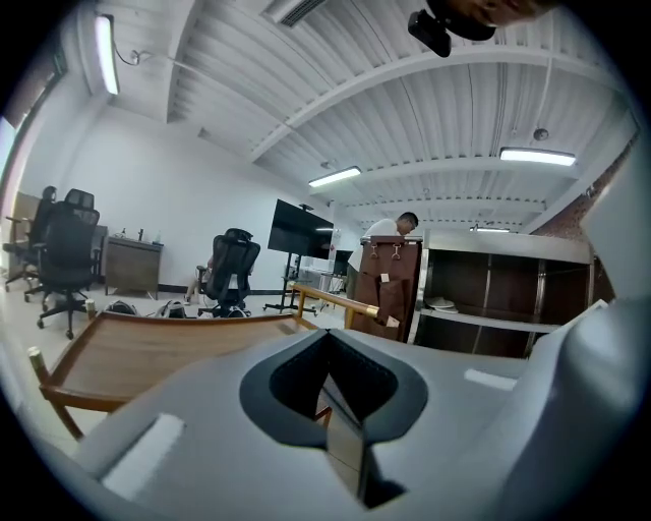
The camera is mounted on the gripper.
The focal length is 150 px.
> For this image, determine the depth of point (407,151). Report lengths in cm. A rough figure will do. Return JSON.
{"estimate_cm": 203}
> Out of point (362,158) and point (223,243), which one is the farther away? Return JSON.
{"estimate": "point (362,158)"}
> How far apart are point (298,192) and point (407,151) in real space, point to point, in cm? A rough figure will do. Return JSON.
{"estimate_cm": 258}
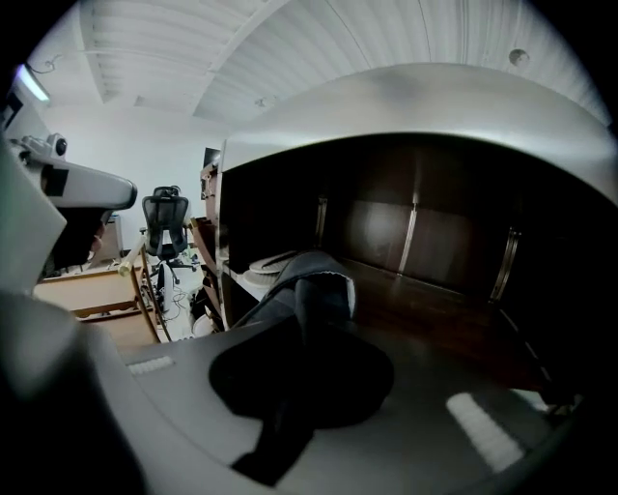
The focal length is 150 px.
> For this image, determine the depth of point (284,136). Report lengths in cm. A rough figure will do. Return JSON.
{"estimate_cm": 15}
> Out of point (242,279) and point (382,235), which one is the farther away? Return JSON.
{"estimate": "point (382,235)"}
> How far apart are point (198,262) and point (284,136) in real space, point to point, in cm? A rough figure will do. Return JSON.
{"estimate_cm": 255}
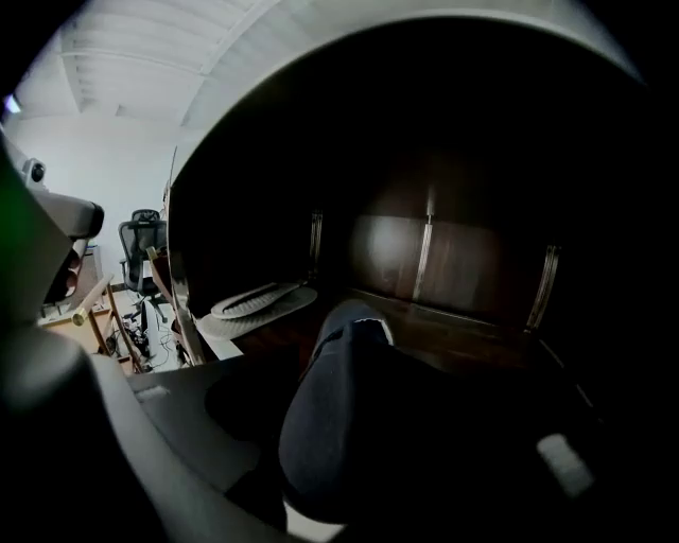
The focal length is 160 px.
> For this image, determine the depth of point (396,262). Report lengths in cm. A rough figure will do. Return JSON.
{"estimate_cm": 43}
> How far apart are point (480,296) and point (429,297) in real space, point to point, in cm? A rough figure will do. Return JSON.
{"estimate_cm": 13}
